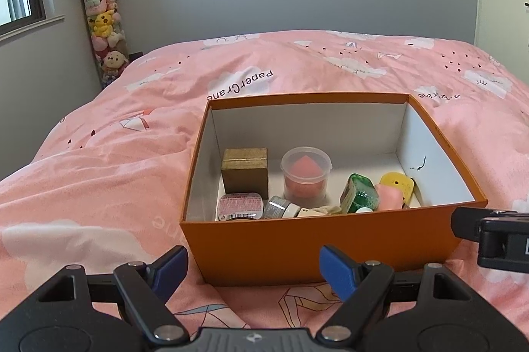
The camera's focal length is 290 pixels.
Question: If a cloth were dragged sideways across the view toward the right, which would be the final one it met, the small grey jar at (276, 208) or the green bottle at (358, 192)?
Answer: The green bottle.

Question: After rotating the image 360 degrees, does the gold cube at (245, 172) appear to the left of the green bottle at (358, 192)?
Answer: Yes.

